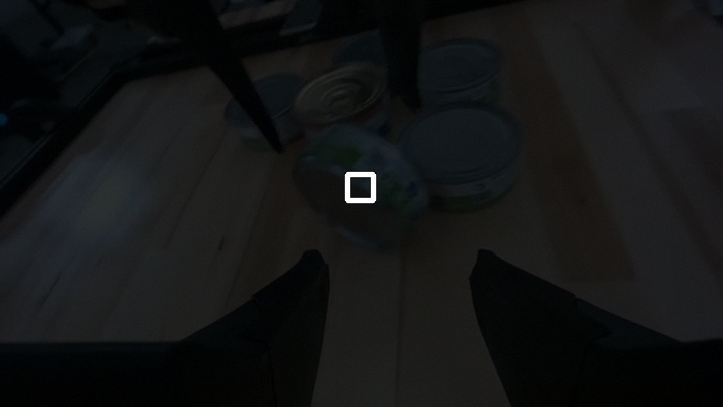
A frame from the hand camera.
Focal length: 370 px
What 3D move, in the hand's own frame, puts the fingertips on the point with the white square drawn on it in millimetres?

Left 13mm, then up 1mm, then forward 83mm.

